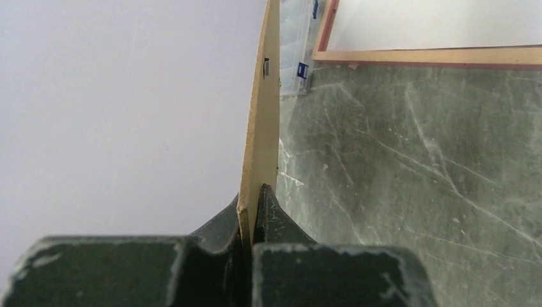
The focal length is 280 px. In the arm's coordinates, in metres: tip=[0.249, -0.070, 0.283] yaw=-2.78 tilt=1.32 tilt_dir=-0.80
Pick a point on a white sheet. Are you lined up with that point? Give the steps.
White sheet: pixel (383, 25)
Spot straight below the gripper: (480, 201)
Error right in the image ≈ -0.091 m
Error up in the image ≈ 0.270 m
Image right, in the arm's axes = (cos(yaw), sin(yaw)) = (cos(-2.78), sin(-2.78)) = (-0.935, -0.354)
Image up, in the arm's axes = (-sin(yaw), cos(yaw)) = (0.354, -0.935)
Move = error right × image right + error up × image up = -0.091 × (-0.935, -0.354) + 0.270 × (0.354, -0.935) = (0.181, -0.220) m
Goal = tip + move = (0.249, -0.070) + (0.181, -0.220) = (0.430, -0.290) m
Distance to move = √(0.181² + (-0.220)²) = 0.285 m
Lined up (within 0.02 m)? 0.285 ≥ 0.02, so no
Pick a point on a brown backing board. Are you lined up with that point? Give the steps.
Brown backing board: pixel (509, 57)
Spot straight below the gripper: (480, 201)
Error right in the image ≈ 0.045 m
Error up in the image ≈ 0.144 m
Image right, in the arm's axes = (cos(yaw), sin(yaw)) = (cos(-2.78), sin(-2.78)) = (-0.935, -0.354)
Image up, in the arm's axes = (-sin(yaw), cos(yaw)) = (0.354, -0.935)
Move = error right × image right + error up × image up = 0.045 × (-0.935, -0.354) + 0.144 × (0.354, -0.935) = (0.009, -0.151) m
Goal = tip + move = (0.249, -0.070) + (0.009, -0.151) = (0.258, -0.221) m
Distance to move = √(0.009² + (-0.151)²) = 0.151 m
Lined up (within 0.02 m)? 0.151 ≥ 0.02, so no
